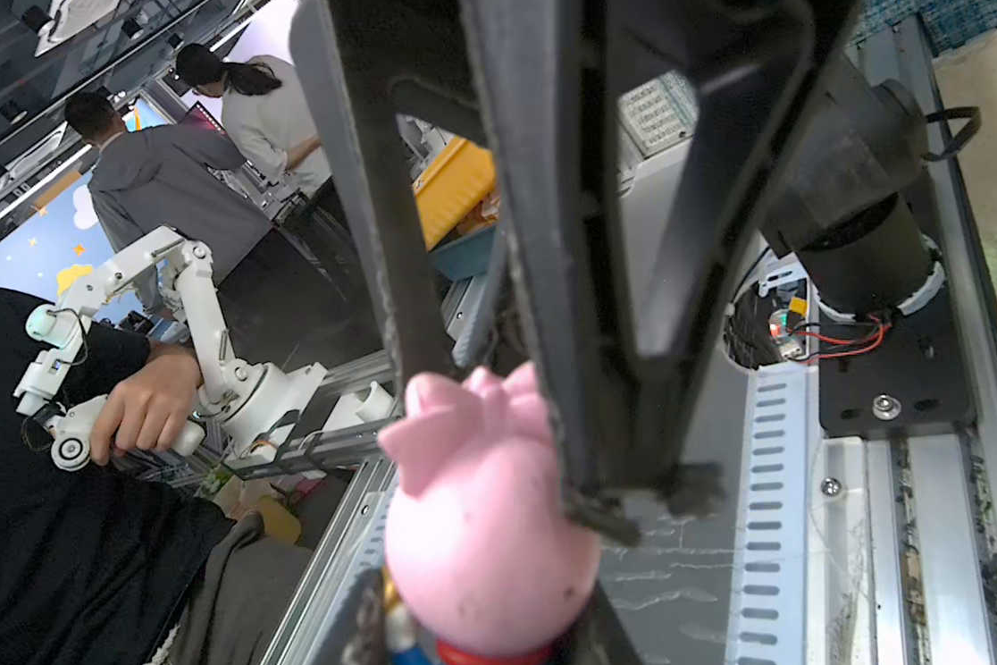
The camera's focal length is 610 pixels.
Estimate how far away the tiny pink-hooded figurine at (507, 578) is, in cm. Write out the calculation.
Real span: about 2.7 cm
Opposite edges: (391, 582), (596, 576)
Apparent span = sqrt((596 - 391)^2 + (582 - 576)^2) = 205 px
Distance = focal length * real span / apparent span = 610 * 2.7 / 205 = 8.0 cm
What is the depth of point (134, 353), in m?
0.807
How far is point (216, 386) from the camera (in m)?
0.858
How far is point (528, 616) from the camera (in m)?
0.074
